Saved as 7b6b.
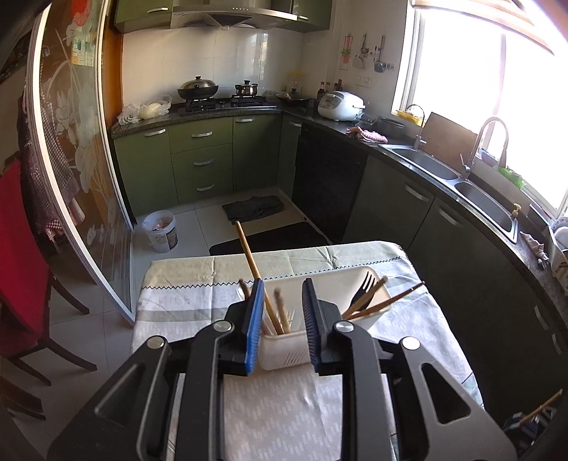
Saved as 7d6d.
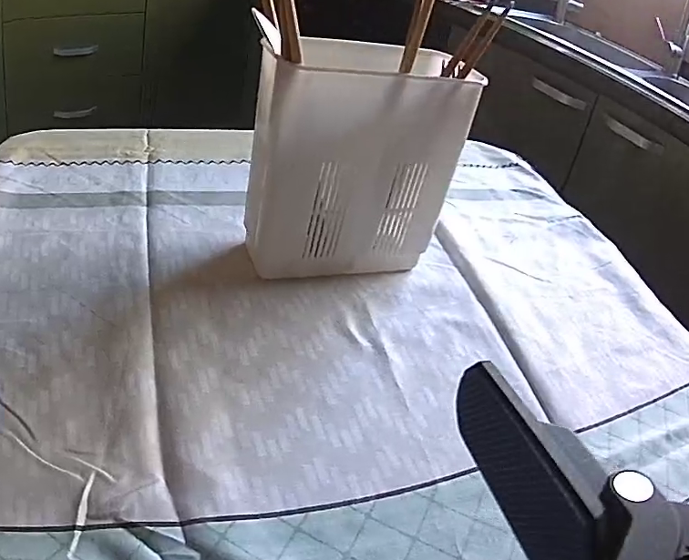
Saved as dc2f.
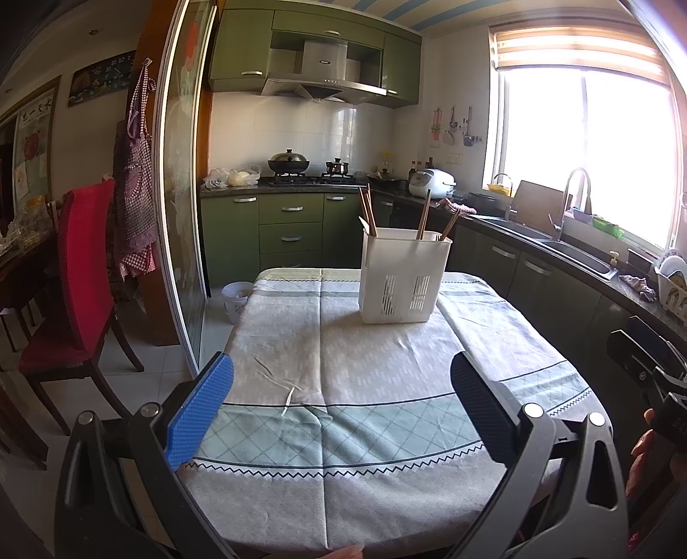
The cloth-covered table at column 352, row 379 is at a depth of 1.1 feet.
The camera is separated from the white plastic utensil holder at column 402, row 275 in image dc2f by 1.4 feet.
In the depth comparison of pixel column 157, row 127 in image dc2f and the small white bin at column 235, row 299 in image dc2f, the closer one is pixel column 157, row 127 in image dc2f.
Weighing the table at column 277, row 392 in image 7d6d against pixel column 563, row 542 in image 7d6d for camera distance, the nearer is pixel column 563, row 542 in image 7d6d.
